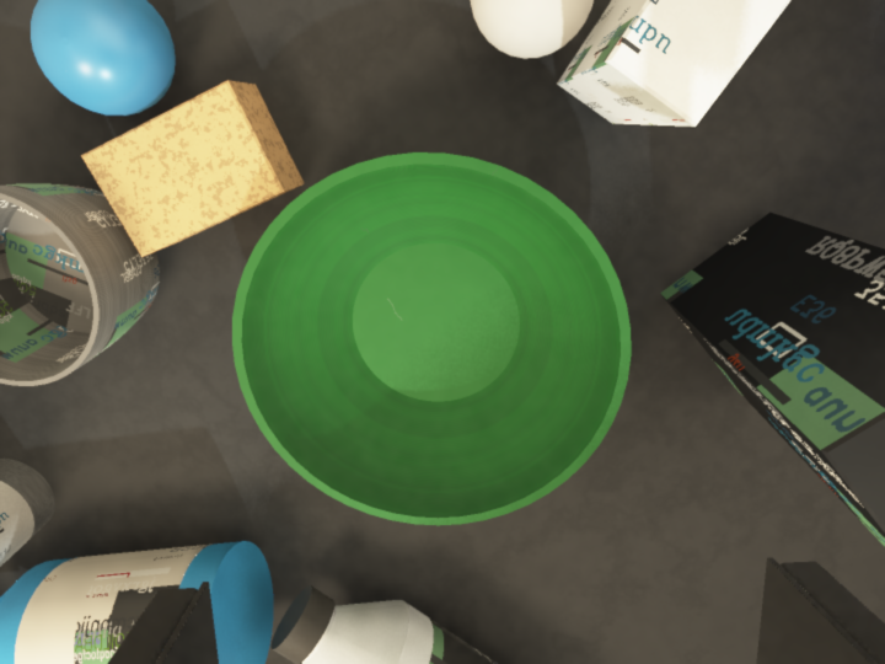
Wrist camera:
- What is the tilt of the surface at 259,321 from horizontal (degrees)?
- 58 deg
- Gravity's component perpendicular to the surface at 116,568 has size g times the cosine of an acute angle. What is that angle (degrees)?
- 88 deg
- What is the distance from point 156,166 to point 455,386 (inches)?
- 5.5 inches
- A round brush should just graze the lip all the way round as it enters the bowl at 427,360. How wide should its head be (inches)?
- 5.2 inches
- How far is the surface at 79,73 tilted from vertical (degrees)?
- 66 deg
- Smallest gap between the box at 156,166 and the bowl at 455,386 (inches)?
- 0.6 inches
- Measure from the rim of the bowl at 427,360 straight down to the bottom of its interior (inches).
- 1.4 inches
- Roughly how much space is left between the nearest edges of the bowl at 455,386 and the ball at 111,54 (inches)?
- 2.5 inches
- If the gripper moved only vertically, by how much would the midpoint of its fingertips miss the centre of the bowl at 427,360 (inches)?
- 0.9 inches
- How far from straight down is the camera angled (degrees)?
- 20 deg
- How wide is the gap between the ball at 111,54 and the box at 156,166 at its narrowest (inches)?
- 0.2 inches
